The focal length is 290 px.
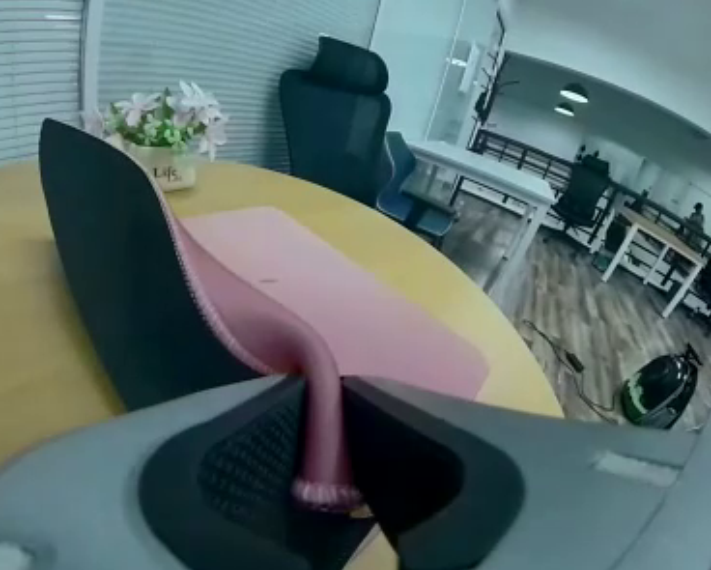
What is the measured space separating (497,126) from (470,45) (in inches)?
93.20

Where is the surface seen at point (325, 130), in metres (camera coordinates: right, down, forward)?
(-0.105, -0.584, 0.997)

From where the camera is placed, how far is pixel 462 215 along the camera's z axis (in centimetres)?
342.6

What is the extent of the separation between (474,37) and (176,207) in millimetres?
2913

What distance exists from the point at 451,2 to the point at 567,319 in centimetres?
245.3

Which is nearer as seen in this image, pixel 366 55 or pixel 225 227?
pixel 225 227

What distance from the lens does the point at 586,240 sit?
3.666 metres

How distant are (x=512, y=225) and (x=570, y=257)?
33.20 inches

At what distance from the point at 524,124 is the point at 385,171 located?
3853 mm

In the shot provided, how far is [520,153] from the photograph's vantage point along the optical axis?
12.214 ft

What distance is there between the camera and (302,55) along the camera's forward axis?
830mm

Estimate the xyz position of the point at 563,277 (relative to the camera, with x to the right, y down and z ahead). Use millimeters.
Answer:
(2105, -17, 2703)

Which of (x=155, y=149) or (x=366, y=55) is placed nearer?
(x=155, y=149)

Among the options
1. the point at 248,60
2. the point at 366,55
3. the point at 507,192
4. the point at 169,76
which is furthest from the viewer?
the point at 507,192

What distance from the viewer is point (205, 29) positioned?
1.712 feet

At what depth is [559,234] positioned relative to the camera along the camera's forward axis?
3.755 meters

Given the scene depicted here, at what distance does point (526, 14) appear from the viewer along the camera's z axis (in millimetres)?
2600

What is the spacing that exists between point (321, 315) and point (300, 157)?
845 mm

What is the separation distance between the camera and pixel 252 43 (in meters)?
0.655

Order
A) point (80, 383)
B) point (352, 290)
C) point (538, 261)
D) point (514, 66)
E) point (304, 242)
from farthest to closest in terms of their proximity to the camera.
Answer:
point (514, 66), point (538, 261), point (304, 242), point (352, 290), point (80, 383)

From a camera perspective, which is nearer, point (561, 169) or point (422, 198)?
point (422, 198)

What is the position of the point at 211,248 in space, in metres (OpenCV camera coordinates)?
(-0.179, -0.043, 0.335)

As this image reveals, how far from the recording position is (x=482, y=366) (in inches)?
11.91
